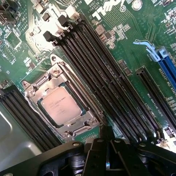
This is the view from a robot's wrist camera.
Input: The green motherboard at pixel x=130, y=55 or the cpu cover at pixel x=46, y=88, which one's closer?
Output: I'd say the green motherboard.
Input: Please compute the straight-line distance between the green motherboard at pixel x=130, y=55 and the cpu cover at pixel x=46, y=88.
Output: Around 9.6 centimeters.
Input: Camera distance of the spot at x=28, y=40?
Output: Roughly 15.9 centimeters from the viewpoint.
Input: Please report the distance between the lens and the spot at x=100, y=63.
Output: 13.6 centimeters.
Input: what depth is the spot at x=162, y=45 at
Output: The spot at x=162, y=45 sits about 11.9 centimeters away.
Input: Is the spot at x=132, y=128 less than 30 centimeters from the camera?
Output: Yes.
